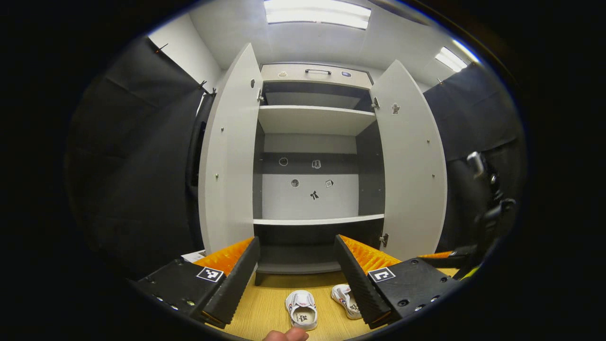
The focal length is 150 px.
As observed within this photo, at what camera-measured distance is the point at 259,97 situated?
46.8 centimetres

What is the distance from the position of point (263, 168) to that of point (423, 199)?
25.81 inches

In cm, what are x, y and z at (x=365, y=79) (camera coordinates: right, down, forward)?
(29.9, -49.8, 54.1)

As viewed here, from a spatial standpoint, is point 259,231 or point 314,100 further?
point 314,100

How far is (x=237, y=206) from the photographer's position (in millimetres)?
317

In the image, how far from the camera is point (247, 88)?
0.339m

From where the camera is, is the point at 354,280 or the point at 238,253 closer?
the point at 354,280

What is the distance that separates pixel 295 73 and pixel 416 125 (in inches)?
21.08

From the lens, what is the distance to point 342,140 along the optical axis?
2.388 feet

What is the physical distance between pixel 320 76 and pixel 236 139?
500mm

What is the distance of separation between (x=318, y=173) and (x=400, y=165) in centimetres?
39.7

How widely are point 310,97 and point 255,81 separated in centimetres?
31.2

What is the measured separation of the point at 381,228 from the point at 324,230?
278 millimetres

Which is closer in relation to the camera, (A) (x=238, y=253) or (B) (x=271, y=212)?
(A) (x=238, y=253)

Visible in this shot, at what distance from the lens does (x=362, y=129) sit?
2.114ft

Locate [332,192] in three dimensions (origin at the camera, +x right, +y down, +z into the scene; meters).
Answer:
(0.145, 0.113, 0.707)

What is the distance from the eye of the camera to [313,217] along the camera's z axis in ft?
2.269

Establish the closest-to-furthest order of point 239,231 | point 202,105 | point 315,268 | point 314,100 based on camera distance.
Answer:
point 239,231 → point 315,268 → point 314,100 → point 202,105

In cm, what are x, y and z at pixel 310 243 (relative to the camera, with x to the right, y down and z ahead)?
(3.7, 38.2, 63.4)

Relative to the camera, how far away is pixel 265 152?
0.714 meters

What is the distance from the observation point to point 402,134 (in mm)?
365

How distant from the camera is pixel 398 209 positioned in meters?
0.372

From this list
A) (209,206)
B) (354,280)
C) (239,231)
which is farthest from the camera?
(239,231)
